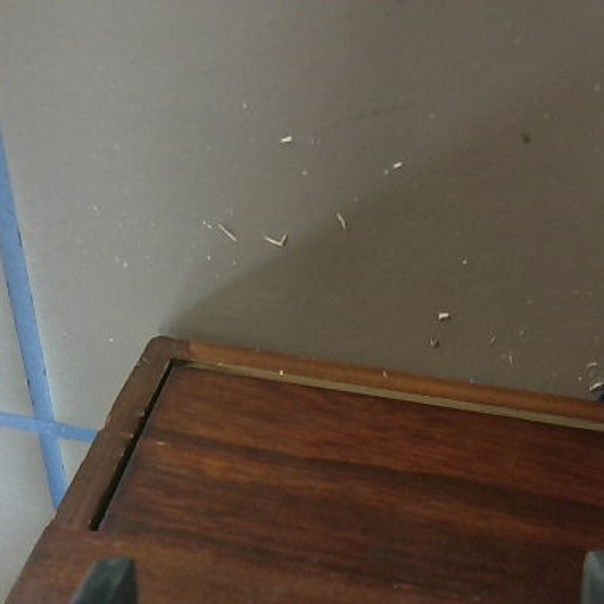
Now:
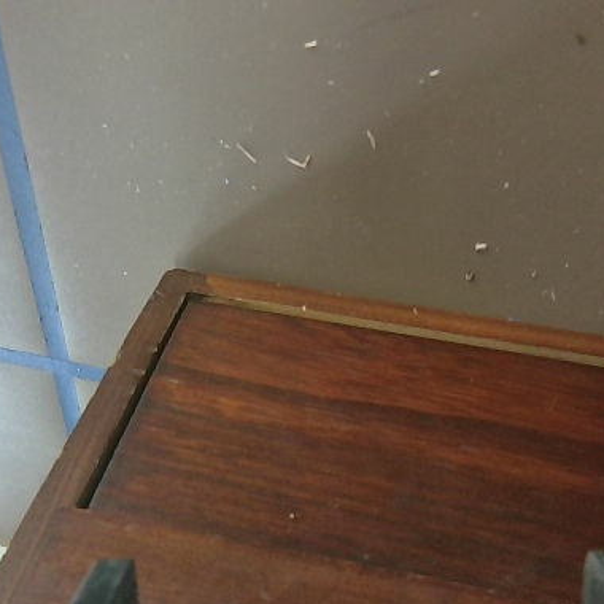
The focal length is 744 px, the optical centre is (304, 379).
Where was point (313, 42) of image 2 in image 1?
[289, 137]
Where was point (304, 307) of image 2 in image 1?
[281, 371]
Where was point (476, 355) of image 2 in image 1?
[441, 415]
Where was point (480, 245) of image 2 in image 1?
[443, 314]
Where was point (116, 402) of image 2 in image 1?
[107, 465]
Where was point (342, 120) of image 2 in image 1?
[315, 204]
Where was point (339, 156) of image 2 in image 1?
[312, 236]
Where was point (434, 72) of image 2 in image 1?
[398, 164]
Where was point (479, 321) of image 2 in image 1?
[443, 383]
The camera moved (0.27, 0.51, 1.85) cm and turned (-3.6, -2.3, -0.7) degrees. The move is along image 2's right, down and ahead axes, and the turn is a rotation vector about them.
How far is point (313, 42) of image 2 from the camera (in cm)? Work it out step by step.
In image 1: (289, 137)
Lens distortion: small
Without the rotation = (289, 137) rotated by (3.6, 2.3, 0.7) degrees = (322, 84)
Parallax in y = 84 - 42 = 42 px
Pixels from centre = 84 - 379 = -295 px
Depth = (focal length * move down - pixels from centre * move ahead) / parallax = (744 * 0.51 - (-295) * 1.85) / 42 = (379.44 - (-545.75)) / 42 = 925.19 / 42 = 22.0 cm
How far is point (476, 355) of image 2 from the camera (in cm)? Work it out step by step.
In image 1: (441, 415)
Lens distortion: small
Without the rotation = (441, 415) rotated by (3.6, 2.3, 0.7) degrees = (472, 370)
Parallax in y = 370 - 355 = 15 px
Pixels from centre = 370 - 379 = -9 px
Depth = (focal length * move down - pixels from centre * move ahead) / parallax = (744 * 0.51 - (-9) * 1.85) / 15 = (379.44 - (-16.65)) / 15 = 396.09 / 15 = 26.4 cm
